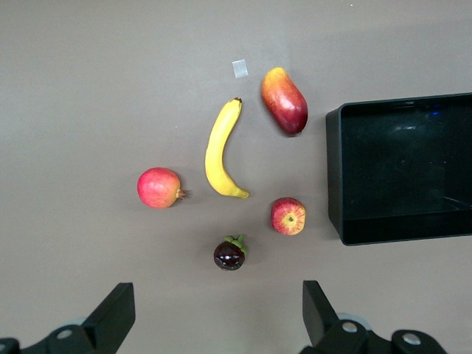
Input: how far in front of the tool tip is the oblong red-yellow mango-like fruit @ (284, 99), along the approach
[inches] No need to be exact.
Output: 13 in
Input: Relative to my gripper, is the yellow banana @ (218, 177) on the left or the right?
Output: left
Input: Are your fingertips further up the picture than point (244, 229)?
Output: no
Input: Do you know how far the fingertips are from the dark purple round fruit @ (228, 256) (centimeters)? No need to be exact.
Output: 39 cm
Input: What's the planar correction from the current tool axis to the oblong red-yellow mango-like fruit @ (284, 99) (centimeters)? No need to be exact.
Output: right by 9 cm, up by 17 cm
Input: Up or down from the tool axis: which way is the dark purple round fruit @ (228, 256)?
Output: down
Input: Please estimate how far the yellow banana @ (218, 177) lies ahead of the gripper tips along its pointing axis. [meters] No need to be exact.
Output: 0.37 m
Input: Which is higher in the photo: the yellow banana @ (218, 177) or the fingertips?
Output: the yellow banana @ (218, 177)
